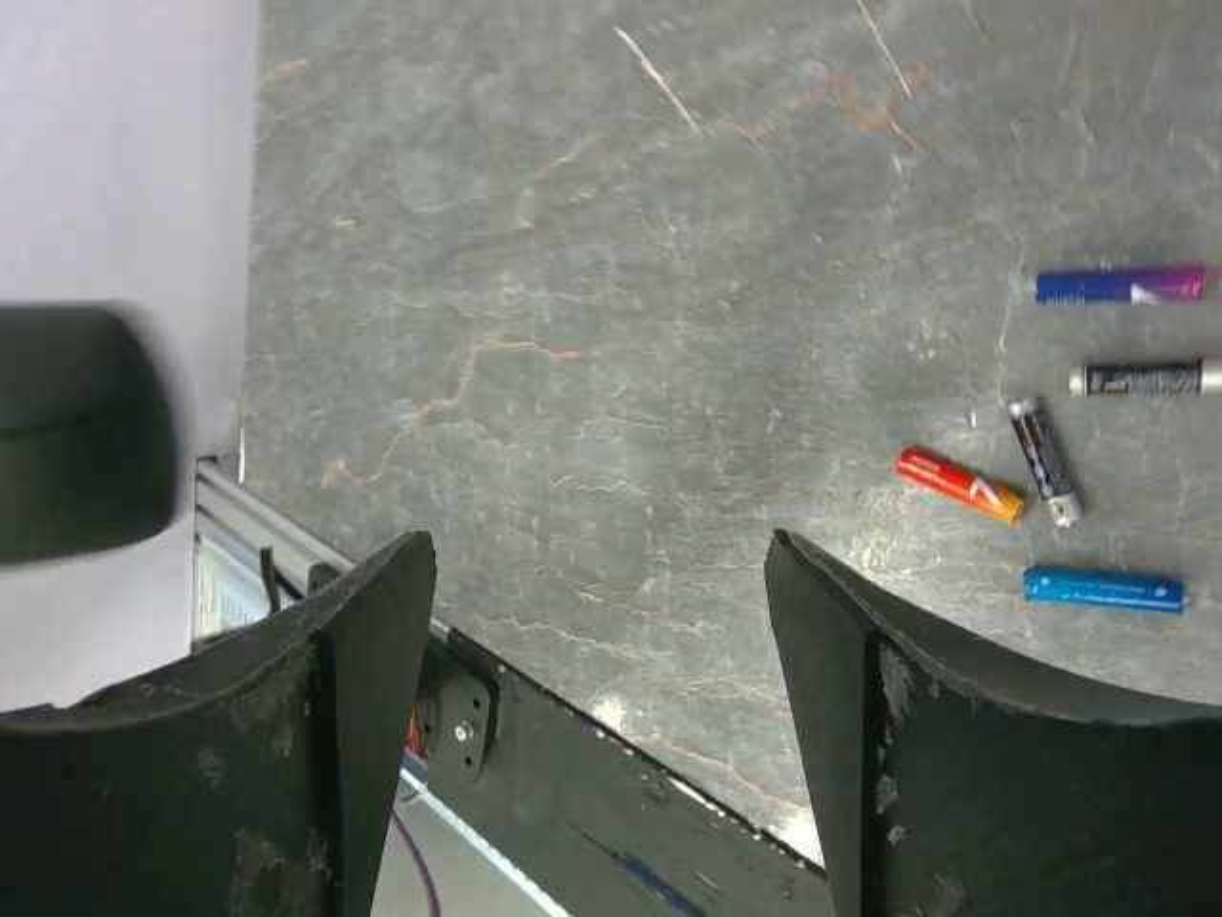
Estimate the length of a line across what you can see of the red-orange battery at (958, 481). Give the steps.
Real size ≈ 4.3 cm
Opposite edges: (900, 455), (1021, 511)
Size in pixels = √((1021 − 900)² + (511 − 455)²) = 133 px
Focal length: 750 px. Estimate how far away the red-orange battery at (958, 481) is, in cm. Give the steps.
Depth = focal length × real size / size in pixels = 750 × 4.3 / 133 = 24.2 cm
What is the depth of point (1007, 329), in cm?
25.1
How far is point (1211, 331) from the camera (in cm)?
21.7
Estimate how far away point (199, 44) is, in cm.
56.2
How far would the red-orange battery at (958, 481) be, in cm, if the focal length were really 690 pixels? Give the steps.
Depth = focal length × real size / size in pixels = 690 × 4.3 / 133 = 22.3 cm
